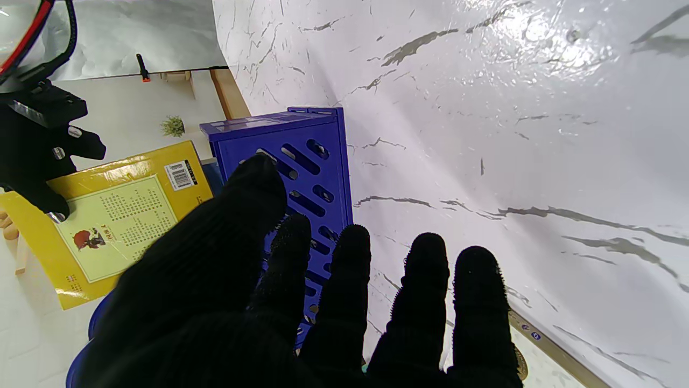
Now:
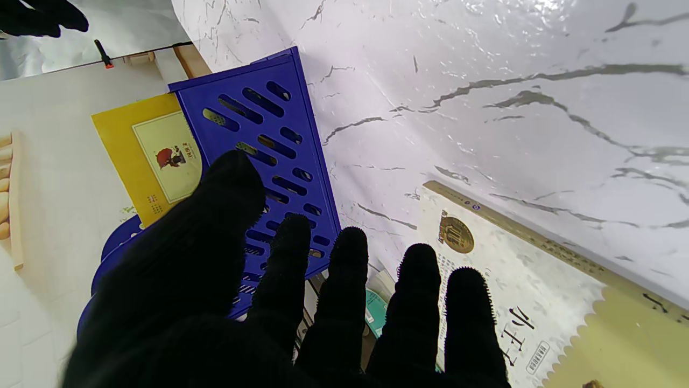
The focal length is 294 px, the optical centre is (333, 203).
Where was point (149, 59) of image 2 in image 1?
[185, 78]
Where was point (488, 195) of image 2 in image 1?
[553, 327]
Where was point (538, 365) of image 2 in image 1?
out of view
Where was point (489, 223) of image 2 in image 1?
[552, 361]
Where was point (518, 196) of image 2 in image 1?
[592, 341]
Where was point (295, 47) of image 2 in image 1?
[340, 108]
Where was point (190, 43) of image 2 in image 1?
[226, 68]
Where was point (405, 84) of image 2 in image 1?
[464, 182]
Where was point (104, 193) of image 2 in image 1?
hidden
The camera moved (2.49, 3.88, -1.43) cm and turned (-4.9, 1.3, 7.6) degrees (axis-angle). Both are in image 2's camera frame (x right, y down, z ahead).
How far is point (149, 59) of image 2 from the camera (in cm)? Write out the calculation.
In image 1: (185, 78)
Lens distortion: small
Corrected for the turn = (185, 78) rotated by (4.9, -1.3, -7.6) degrees = (153, 68)
Disparity in y = 68 - 59 = 9 px, too small to triangulate
Estimated depth: about 104.1 cm
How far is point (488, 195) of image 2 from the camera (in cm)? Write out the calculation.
In image 1: (553, 327)
Lens distortion: small
Corrected for the turn = (553, 327) rotated by (4.9, -1.3, -7.6) degrees = (549, 269)
Disparity in y = 269 - 195 = 74 px
Pixels from centre = 269 - 203 = 66 px
Depth = (focal length * move down - pixels from centre * move ahead) / disparity = (294 * 3.88 - 66 * (-1.43)) / 74 = (1140.72 - (-94.38)) / 74 = 1235.1 / 74 = 16.7 cm
